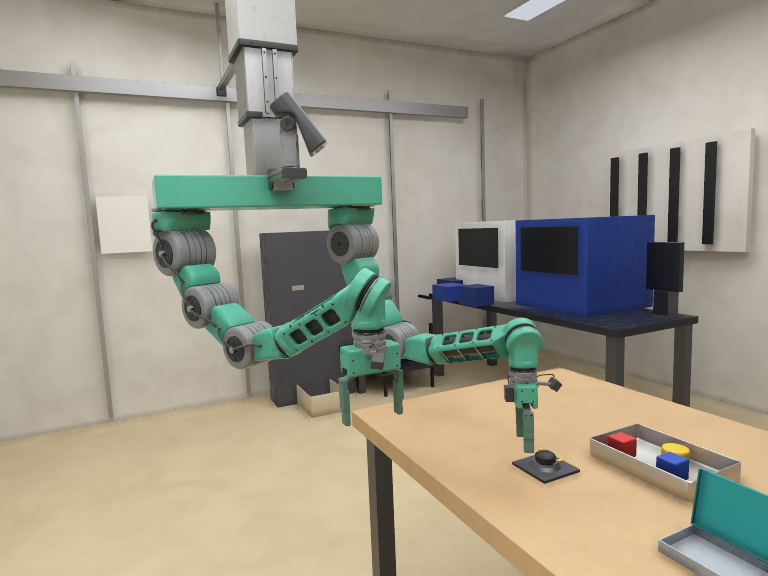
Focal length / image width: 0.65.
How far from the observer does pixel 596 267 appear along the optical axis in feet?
10.392

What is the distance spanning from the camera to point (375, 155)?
177.38 inches

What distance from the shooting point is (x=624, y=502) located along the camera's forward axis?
1046 millimetres

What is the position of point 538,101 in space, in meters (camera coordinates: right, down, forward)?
(1.539, -1.858, 5.040)

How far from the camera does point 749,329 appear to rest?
3.471m

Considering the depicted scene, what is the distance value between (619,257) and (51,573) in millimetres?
3400

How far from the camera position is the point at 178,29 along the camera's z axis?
372.4 cm

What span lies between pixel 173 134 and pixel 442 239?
2.505 meters

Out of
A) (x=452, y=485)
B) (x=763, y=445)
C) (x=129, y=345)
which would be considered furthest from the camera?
(x=129, y=345)

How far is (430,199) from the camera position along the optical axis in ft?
15.730

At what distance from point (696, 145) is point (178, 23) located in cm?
384.3

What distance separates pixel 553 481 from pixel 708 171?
3.242m

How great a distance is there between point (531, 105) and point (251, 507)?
14.718ft

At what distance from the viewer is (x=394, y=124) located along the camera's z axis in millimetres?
4559

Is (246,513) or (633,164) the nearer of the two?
(246,513)

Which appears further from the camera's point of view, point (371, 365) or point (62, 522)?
point (62, 522)

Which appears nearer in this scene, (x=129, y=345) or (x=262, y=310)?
(x=129, y=345)

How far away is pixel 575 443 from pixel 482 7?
11.887ft

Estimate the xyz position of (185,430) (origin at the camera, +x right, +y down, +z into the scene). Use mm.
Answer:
(-1392, 999, 3548)

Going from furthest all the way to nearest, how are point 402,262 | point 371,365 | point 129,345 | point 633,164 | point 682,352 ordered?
point 402,262
point 633,164
point 129,345
point 682,352
point 371,365

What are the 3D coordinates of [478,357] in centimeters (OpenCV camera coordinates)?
(24.1, 17.7, 128.9)

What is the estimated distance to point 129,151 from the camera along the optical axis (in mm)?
3657

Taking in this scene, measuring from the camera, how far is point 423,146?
4.710 m
